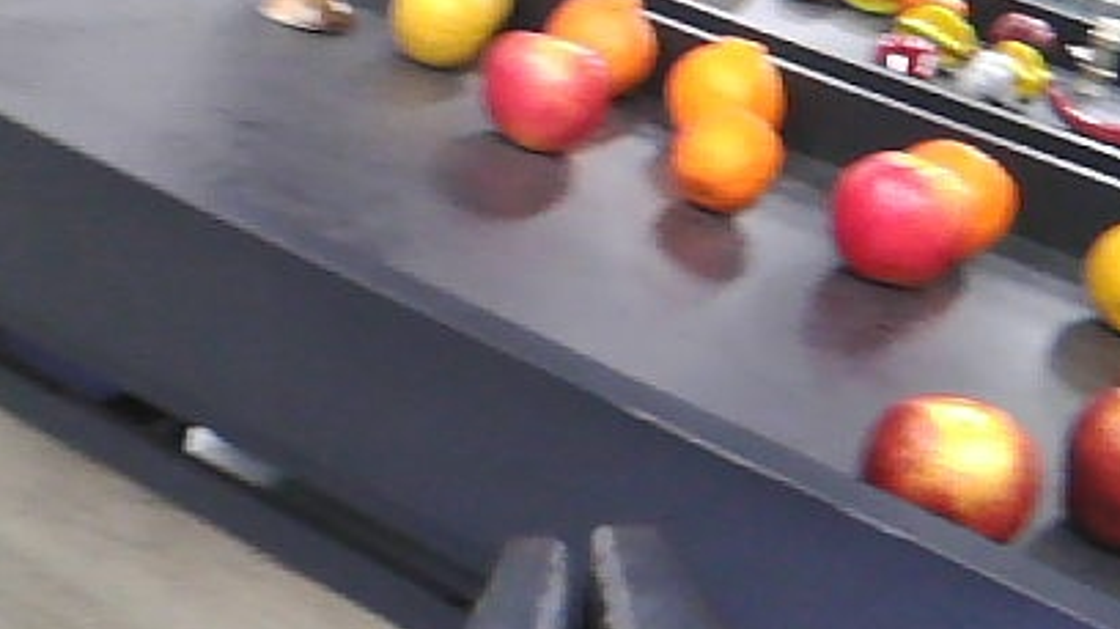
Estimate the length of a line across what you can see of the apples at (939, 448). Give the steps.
Physical span ≈ 7.4 cm
Edge pixels: (879, 421), (1039, 493)
Apparent span = √((1039 - 879)² + (493 - 421)²) = 175 px
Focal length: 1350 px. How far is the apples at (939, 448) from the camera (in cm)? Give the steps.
Distance from the camera = focal length · physical span / apparent span = 1350 · 7.4 / 175 = 57.1 cm
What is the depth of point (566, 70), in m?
1.005
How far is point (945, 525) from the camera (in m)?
0.536
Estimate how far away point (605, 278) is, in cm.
85.5
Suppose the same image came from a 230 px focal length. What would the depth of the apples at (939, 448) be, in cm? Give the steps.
Distance from the camera = focal length · physical span / apparent span = 230 · 7.4 / 175 = 9.7 cm
